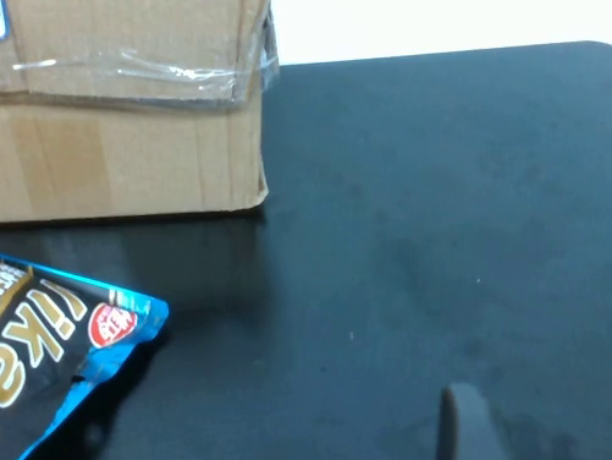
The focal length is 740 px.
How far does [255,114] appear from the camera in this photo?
455 mm

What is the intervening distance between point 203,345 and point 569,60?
45.1 cm

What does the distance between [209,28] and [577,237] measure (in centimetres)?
28.3

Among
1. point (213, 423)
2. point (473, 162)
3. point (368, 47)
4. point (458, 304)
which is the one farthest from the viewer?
point (368, 47)

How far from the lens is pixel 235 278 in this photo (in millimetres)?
464

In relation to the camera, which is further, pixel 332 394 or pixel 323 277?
pixel 323 277

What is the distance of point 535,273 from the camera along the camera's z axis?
0.481m

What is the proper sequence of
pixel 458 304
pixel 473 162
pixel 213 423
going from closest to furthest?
pixel 213 423 < pixel 458 304 < pixel 473 162

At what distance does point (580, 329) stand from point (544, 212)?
106mm

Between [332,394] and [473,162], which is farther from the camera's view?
[473,162]

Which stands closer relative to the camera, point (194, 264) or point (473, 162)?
point (194, 264)

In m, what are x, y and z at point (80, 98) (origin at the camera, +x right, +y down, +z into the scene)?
(-0.131, -0.076, 0.429)

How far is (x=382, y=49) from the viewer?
0.694 m

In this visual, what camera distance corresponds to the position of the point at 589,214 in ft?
1.729

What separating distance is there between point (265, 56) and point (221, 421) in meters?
0.205

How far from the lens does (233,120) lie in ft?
1.495

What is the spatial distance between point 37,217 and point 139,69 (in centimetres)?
14.1

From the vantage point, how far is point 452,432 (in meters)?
0.098

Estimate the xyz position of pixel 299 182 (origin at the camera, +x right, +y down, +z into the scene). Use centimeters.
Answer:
(-0.4, -3.4, 53.7)

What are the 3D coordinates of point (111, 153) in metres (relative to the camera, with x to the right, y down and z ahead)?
(-0.122, -0.048, 0.465)

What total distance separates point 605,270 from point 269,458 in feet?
0.839

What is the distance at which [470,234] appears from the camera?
50.5 centimetres

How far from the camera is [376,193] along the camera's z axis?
532mm
